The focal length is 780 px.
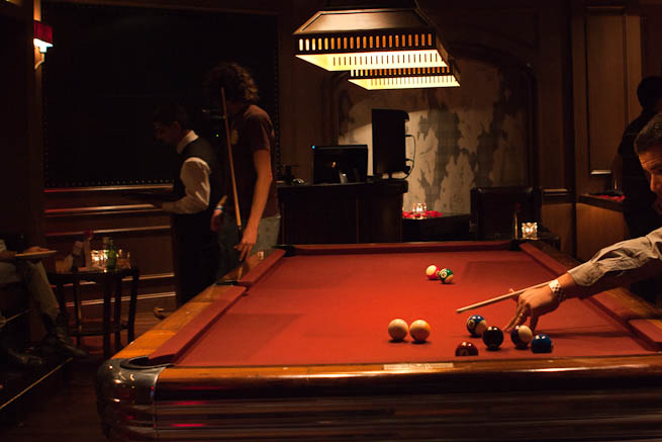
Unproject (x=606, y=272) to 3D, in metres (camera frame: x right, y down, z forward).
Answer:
(0.75, 0.14, 2.08)

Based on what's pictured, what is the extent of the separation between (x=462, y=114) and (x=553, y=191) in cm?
112

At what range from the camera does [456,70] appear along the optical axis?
4.16 meters

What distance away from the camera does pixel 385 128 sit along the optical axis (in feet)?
21.5

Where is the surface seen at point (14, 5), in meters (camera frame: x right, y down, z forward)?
(-1.98, -1.36, 4.96)

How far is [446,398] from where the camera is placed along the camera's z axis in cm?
163

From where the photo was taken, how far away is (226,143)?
461cm

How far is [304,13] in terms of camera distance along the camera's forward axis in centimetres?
679

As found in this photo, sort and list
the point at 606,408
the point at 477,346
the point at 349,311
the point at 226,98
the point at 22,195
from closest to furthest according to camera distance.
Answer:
1. the point at 606,408
2. the point at 477,346
3. the point at 349,311
4. the point at 226,98
5. the point at 22,195

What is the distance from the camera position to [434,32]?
305cm

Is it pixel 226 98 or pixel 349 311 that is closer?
pixel 349 311

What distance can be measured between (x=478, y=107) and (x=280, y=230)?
2.68m

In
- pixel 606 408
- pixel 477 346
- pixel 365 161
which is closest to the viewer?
pixel 606 408

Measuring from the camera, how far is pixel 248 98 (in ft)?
14.0

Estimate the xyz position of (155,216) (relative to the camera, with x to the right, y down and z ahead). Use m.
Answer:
(-1.42, -0.04, 6.49)

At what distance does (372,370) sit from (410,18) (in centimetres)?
186

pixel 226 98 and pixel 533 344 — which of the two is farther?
pixel 226 98

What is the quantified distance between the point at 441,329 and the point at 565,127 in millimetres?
5483

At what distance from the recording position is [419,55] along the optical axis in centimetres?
367

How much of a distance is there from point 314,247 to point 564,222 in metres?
4.01

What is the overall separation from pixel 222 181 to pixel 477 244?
1.58 meters

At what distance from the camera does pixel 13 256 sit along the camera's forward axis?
4467mm

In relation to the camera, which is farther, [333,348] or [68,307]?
[68,307]
